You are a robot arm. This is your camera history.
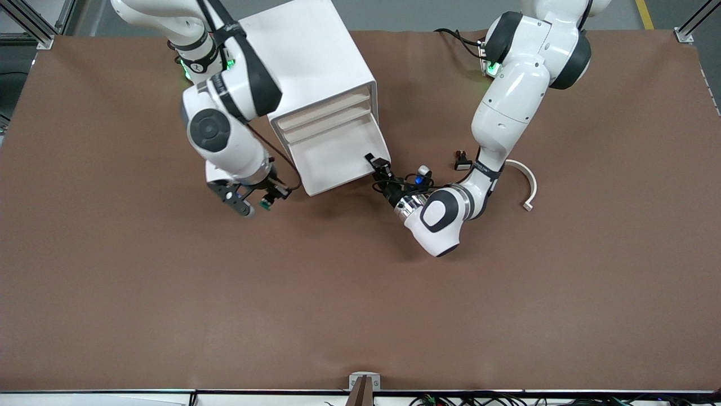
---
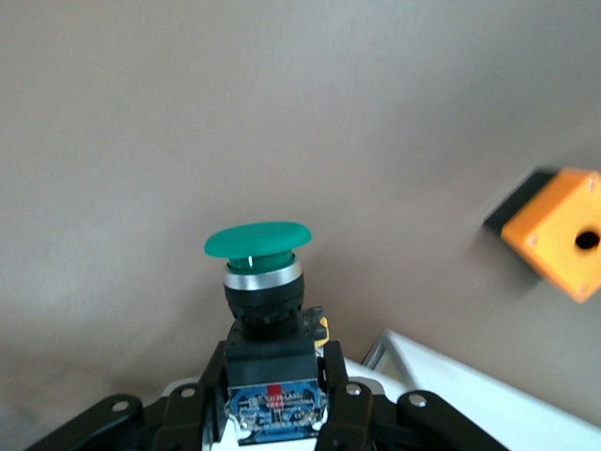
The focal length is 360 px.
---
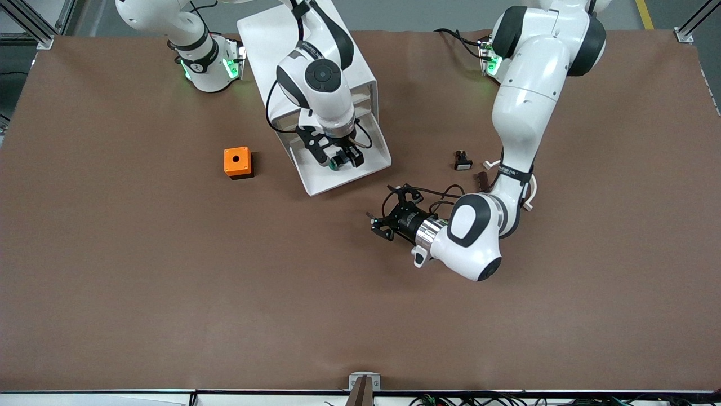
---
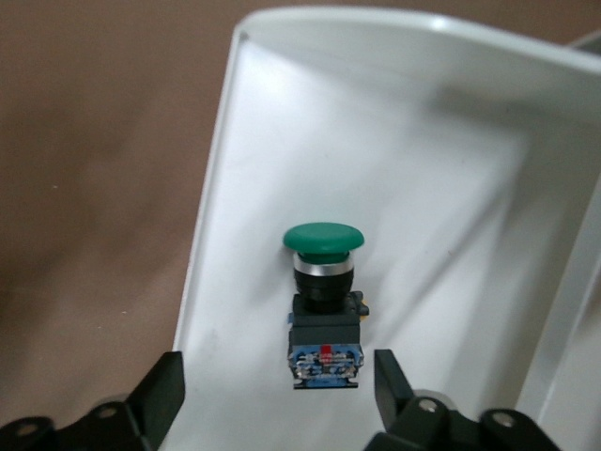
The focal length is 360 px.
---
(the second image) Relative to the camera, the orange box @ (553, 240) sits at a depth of 28.1 centimeters.
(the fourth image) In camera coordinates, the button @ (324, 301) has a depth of 18.4 centimeters.
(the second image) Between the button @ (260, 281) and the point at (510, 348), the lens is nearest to the button @ (260, 281).
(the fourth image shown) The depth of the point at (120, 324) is 28.9 centimeters.
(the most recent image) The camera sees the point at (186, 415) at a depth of 22.7 centimeters.
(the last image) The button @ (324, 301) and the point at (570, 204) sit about 13.7 centimeters from each other.
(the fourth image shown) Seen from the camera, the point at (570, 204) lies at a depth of 18.6 centimeters.
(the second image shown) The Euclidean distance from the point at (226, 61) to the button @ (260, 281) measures 23.6 centimeters.
